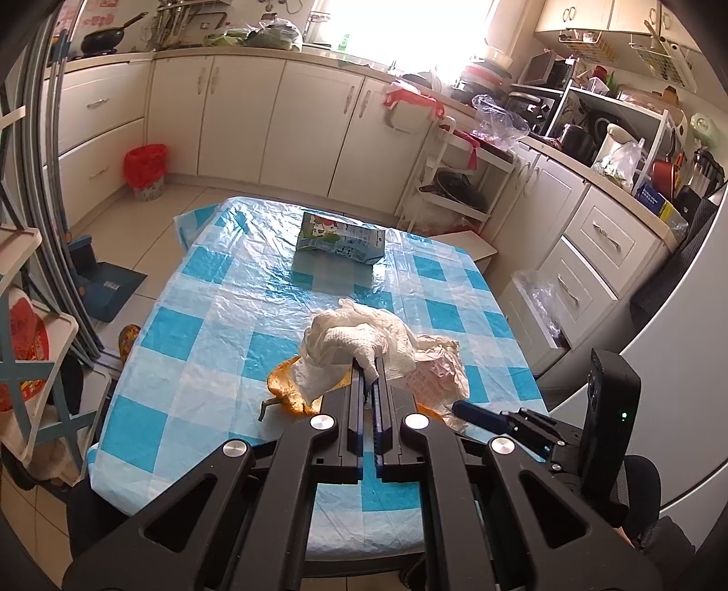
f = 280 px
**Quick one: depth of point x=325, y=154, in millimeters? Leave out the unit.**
1225

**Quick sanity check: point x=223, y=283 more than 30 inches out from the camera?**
no

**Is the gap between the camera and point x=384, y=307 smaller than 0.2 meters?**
no

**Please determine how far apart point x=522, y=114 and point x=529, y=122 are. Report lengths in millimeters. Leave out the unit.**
110

